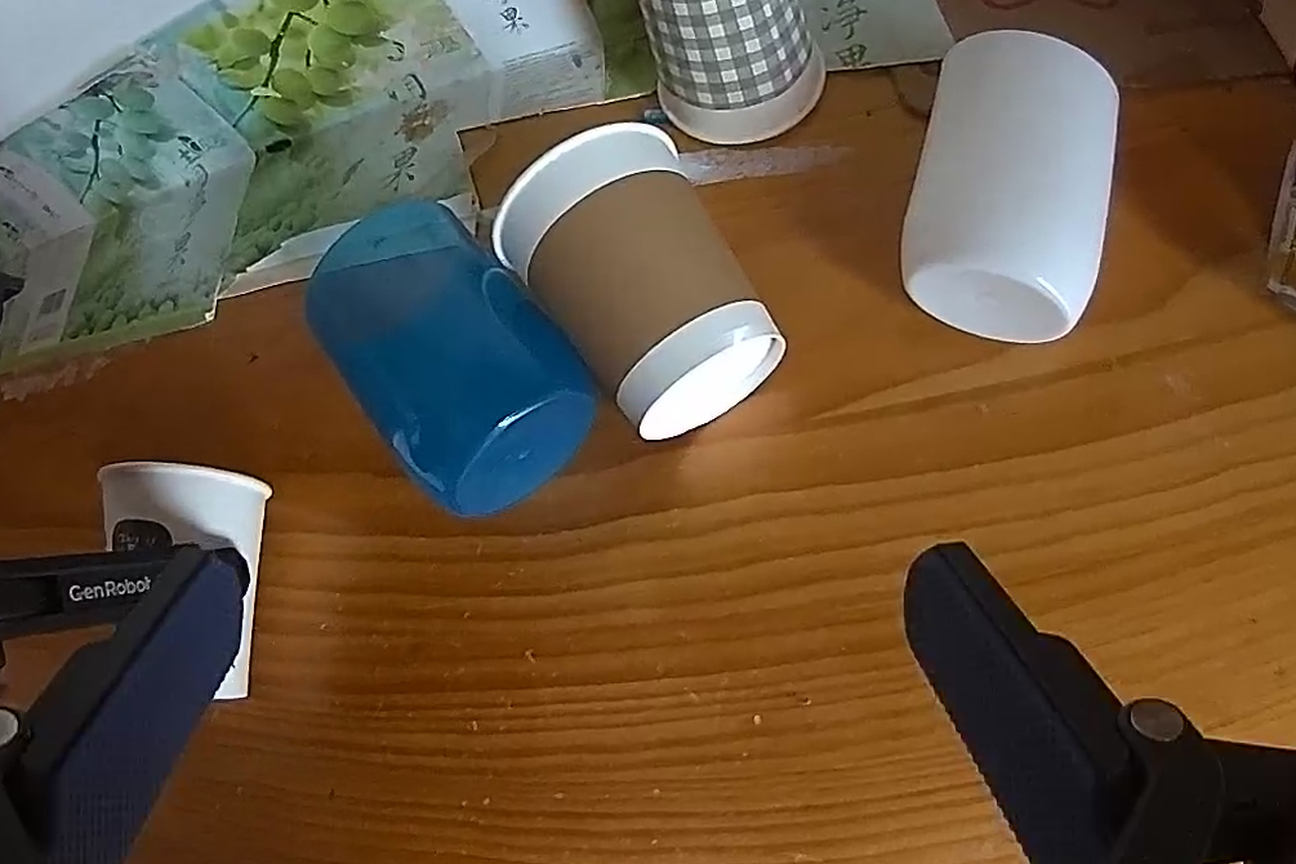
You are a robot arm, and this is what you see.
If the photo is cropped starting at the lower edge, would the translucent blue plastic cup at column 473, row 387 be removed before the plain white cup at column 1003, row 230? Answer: Yes.
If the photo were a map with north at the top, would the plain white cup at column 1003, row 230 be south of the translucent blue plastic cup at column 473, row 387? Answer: No.
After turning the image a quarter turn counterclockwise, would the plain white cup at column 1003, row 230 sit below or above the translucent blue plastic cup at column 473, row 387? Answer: Above.
